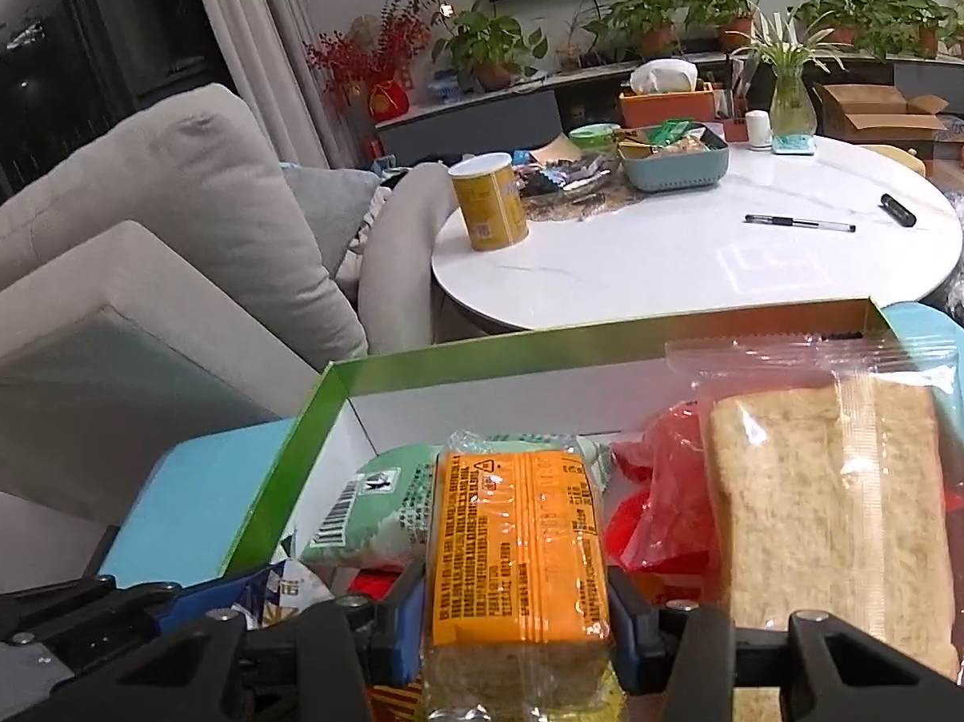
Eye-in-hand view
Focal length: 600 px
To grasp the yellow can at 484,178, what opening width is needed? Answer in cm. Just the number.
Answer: 7.8
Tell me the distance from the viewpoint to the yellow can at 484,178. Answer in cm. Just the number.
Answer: 69.5
